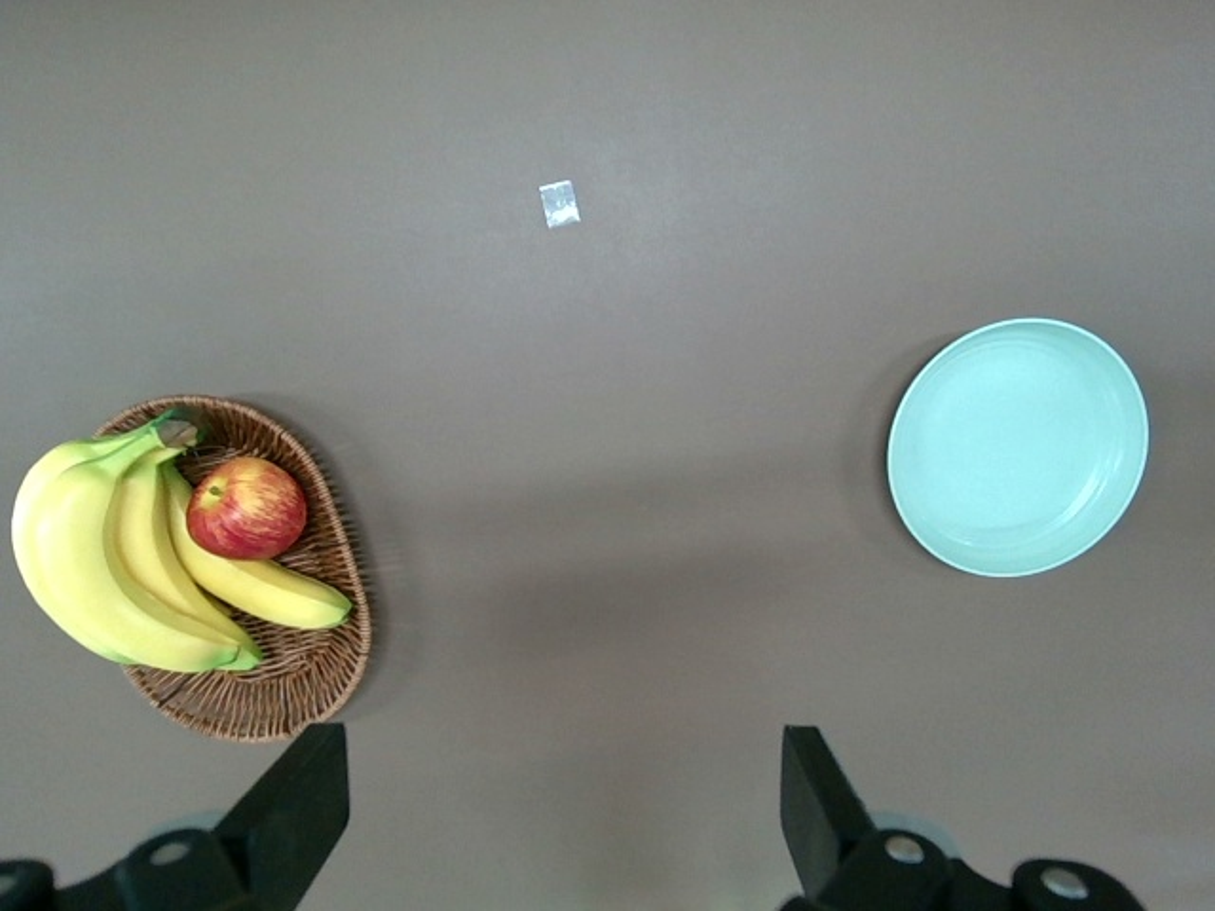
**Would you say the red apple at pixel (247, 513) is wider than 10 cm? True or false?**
false

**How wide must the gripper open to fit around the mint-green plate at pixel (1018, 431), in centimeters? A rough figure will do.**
about 19 cm

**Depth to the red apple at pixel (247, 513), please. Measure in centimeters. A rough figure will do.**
about 51 cm

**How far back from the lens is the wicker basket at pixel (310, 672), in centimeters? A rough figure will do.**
about 59 cm

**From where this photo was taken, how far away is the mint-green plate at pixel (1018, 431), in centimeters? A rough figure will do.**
about 57 cm

